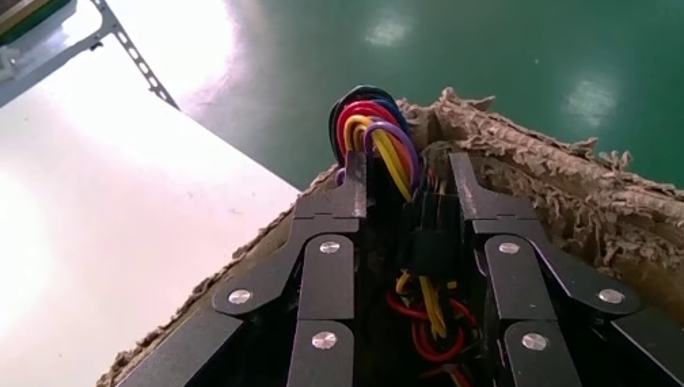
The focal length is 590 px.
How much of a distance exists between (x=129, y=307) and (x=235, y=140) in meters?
1.286

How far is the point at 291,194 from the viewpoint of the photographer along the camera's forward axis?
57.9 cm

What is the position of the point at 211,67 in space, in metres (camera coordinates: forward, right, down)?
(2.067, -0.454, -0.442)

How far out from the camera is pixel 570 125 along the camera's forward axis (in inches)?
56.14

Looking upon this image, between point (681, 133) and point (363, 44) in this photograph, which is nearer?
point (681, 133)

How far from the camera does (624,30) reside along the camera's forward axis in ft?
5.128

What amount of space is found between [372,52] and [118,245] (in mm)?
1383

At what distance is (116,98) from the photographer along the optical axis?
2.446 feet

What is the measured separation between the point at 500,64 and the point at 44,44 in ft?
3.875

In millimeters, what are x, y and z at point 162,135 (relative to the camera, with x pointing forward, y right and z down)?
(678, -203, -67)

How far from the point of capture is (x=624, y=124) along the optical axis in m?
1.379

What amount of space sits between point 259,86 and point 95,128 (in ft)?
4.027

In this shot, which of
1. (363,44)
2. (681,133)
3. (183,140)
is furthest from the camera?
(363,44)

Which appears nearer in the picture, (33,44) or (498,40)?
(33,44)

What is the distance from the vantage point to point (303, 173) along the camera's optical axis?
1609 mm

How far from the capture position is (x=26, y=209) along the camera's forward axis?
0.653 meters

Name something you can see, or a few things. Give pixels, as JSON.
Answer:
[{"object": "wires", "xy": [376, 122]}, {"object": "black plug", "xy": [428, 241]}]

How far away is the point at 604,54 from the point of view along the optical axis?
1535 millimetres
